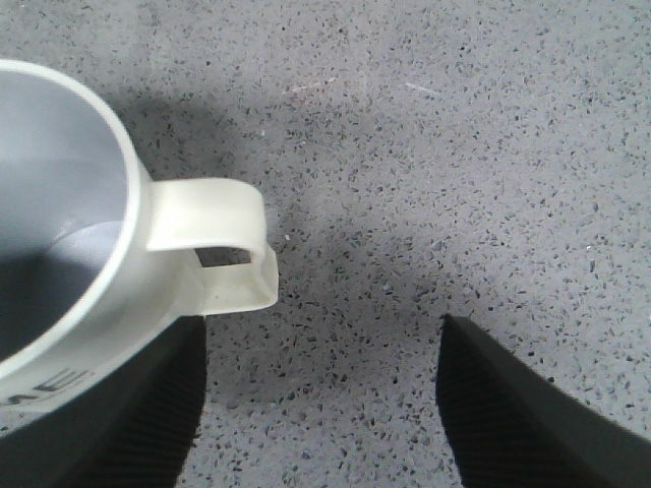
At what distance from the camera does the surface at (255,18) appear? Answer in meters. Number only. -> 0.258
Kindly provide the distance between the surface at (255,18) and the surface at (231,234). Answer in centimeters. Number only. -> 17.4
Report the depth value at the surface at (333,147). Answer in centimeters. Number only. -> 23.0
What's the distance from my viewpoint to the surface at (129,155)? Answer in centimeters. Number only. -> 11.6
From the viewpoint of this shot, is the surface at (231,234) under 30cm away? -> yes
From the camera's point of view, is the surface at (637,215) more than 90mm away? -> yes
